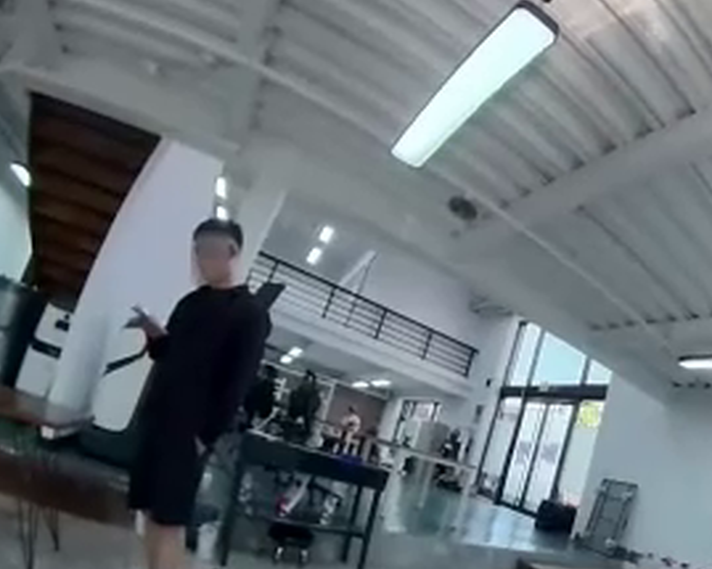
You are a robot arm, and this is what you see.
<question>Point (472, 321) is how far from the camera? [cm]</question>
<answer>Close to 575.8 cm.</answer>
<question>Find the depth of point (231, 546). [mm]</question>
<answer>About 2624 mm.</answer>
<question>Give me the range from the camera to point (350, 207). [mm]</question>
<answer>The camera is 3450 mm from point (350, 207).</answer>
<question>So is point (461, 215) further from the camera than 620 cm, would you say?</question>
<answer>Nope</answer>
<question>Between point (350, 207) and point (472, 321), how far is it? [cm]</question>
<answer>My estimate is 307.0 cm.</answer>
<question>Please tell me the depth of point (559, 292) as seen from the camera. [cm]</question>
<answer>Roughly 367.5 cm.</answer>
